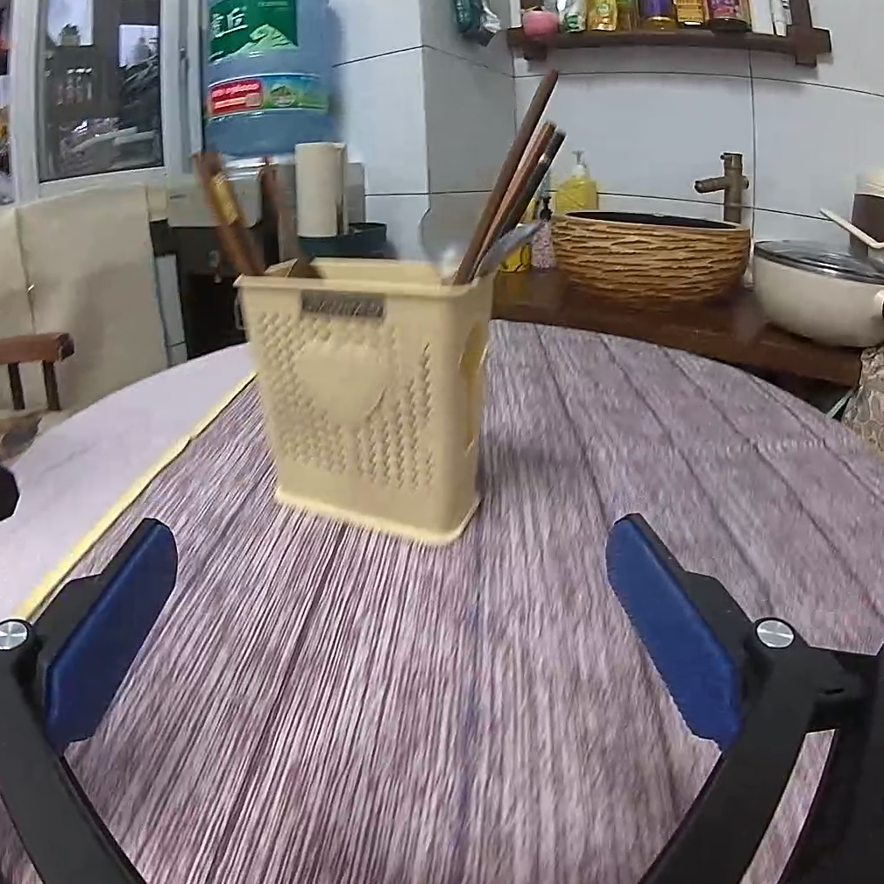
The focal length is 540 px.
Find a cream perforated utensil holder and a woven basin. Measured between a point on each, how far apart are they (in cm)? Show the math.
Cream perforated utensil holder: at (371, 407), depth ~ 29.7 cm
Woven basin: at (649, 254), depth ~ 75.4 cm
Difference across the image ~ 45.4 cm
Depth difference = 75.4 - 29.7 = 45.7 cm
Straight-line distance = sqrt(difference across the image**2 + depth difference**2) = sqrt(45.4**2 + 45.7**2) = 64.4 cm
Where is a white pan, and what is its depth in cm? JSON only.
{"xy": [829, 293], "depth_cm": 55.7}
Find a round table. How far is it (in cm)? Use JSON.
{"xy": [391, 723], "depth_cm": 19.3}
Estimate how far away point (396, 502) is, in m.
0.316
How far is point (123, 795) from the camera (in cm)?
14.5
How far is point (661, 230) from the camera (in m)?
0.737
